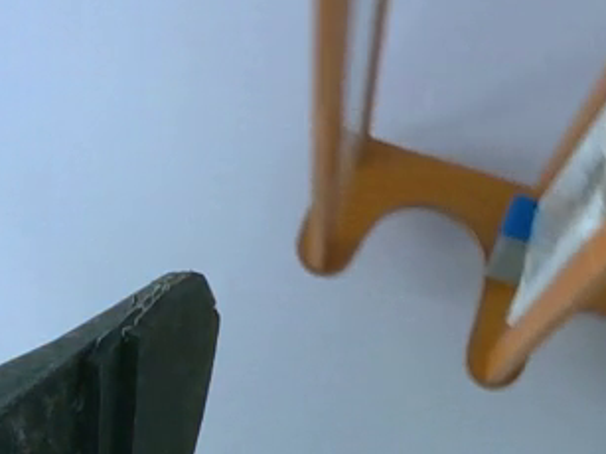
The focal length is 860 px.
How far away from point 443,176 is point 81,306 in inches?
12.20

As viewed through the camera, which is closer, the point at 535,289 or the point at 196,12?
the point at 535,289

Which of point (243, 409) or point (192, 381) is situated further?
point (243, 409)

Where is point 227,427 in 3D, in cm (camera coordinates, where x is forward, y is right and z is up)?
(71.4, -5.6, -15.9)

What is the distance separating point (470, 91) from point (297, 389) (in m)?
0.27

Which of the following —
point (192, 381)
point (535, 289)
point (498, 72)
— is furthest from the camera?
point (498, 72)

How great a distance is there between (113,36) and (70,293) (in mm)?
206

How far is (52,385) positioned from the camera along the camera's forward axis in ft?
0.33

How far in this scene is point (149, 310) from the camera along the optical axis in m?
0.13

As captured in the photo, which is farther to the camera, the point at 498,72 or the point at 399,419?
the point at 399,419

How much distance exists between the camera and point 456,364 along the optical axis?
67.6 centimetres

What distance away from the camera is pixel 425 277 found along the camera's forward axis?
67.2cm

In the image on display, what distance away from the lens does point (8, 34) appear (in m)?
0.71

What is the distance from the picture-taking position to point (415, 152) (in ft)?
2.09

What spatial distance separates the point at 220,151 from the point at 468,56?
0.683 feet

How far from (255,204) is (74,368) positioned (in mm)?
586

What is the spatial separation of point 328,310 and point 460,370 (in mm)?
115

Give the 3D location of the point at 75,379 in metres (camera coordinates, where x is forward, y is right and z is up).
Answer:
(0.103, -0.025, -0.017)

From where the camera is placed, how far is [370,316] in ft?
2.24

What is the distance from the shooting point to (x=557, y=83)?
63.7cm

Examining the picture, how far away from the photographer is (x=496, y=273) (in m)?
0.59

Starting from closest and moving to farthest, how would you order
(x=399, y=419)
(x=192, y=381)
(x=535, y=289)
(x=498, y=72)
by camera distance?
(x=192, y=381), (x=535, y=289), (x=498, y=72), (x=399, y=419)

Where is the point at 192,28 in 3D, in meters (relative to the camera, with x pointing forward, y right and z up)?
(0.684, -0.083, 0.155)
